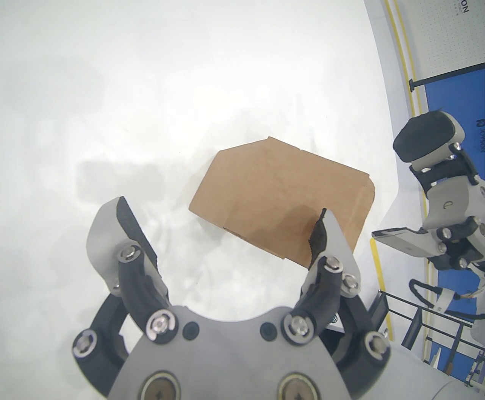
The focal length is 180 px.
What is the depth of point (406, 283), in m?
2.48
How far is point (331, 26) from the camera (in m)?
0.29
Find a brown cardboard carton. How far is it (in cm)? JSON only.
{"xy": [266, 192], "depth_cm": 14.1}
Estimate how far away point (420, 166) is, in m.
0.18
